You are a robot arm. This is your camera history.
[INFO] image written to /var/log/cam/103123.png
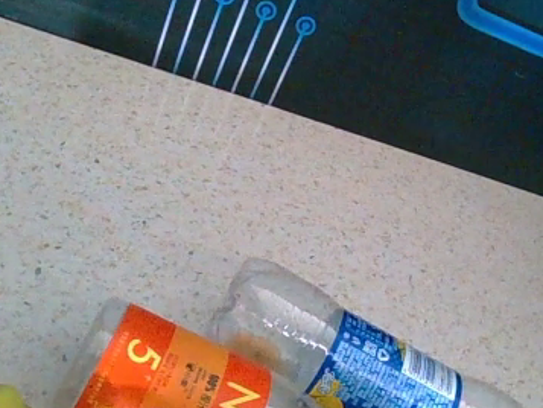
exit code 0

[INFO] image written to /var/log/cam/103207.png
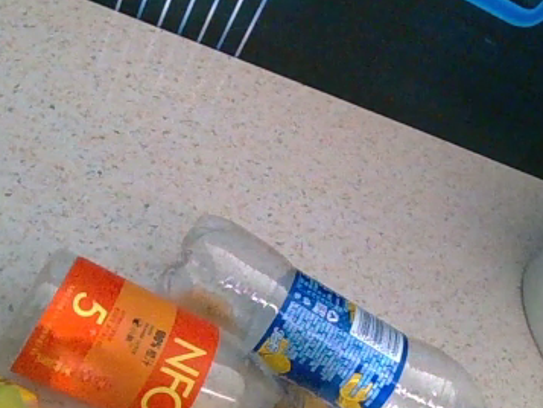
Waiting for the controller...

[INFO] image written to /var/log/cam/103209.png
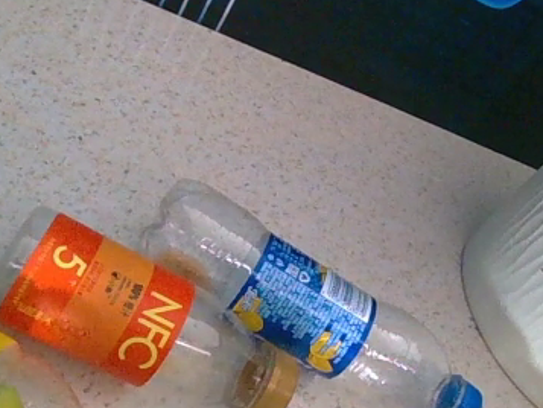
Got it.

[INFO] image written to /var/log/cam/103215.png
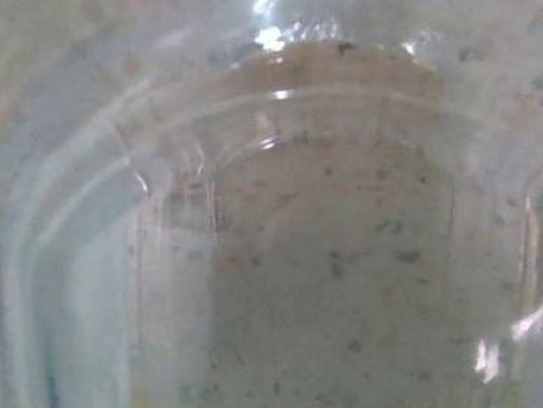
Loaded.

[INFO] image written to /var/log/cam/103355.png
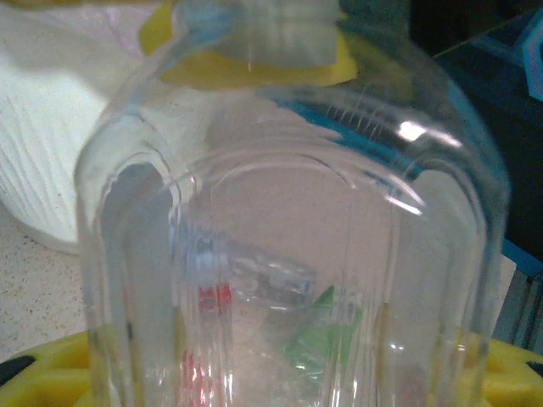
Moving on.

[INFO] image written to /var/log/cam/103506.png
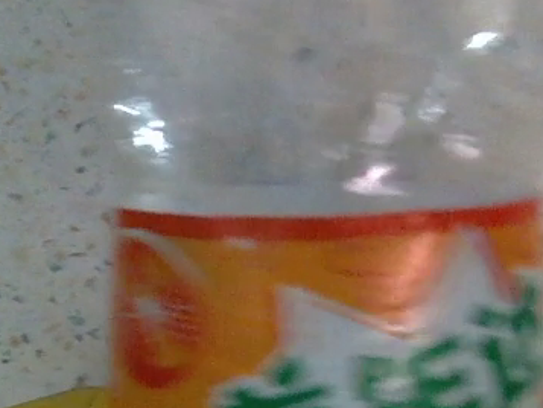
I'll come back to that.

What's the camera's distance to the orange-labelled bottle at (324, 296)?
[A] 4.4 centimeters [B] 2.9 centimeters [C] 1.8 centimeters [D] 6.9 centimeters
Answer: D
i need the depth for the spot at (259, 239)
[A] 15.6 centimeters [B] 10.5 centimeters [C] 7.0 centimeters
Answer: C
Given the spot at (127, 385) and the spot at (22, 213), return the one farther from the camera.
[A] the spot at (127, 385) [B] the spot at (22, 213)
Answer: B
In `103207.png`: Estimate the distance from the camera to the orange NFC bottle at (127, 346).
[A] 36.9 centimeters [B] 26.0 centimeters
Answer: B
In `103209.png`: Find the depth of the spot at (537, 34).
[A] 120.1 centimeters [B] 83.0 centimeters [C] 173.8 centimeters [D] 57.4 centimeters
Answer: D
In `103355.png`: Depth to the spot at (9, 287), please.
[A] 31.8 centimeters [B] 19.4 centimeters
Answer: A
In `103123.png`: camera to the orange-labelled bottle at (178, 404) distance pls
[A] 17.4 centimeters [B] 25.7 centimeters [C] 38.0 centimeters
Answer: B
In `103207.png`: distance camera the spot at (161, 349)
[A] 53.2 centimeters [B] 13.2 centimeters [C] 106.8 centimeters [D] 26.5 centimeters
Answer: D
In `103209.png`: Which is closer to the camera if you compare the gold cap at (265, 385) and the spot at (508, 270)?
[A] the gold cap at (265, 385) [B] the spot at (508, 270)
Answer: A
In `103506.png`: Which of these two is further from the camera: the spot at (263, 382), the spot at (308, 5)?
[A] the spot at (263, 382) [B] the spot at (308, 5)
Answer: B
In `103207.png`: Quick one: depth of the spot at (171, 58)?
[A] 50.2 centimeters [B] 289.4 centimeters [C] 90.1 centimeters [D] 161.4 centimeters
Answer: A
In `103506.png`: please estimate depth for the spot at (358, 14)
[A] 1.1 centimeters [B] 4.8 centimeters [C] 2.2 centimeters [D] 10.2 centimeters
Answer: D
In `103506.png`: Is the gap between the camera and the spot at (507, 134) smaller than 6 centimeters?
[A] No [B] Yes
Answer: A
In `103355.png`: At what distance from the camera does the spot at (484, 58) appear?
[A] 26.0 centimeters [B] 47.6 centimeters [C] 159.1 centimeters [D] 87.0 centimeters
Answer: B
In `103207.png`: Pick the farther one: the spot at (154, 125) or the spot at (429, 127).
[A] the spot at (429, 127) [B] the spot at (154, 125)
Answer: A
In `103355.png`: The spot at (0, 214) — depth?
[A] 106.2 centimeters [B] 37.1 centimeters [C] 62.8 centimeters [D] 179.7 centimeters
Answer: B
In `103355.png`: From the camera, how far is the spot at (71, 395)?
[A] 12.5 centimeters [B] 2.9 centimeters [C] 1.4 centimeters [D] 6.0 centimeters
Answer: D
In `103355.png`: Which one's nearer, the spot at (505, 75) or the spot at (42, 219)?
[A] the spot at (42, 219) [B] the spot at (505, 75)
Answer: A
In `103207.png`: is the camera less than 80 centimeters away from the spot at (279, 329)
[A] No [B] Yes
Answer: B
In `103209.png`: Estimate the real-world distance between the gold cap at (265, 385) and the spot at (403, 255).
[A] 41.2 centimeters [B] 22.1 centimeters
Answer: B
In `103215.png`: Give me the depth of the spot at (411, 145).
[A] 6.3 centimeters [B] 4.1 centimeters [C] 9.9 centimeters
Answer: C
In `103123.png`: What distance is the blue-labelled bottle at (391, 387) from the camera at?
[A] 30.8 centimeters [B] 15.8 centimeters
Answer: A
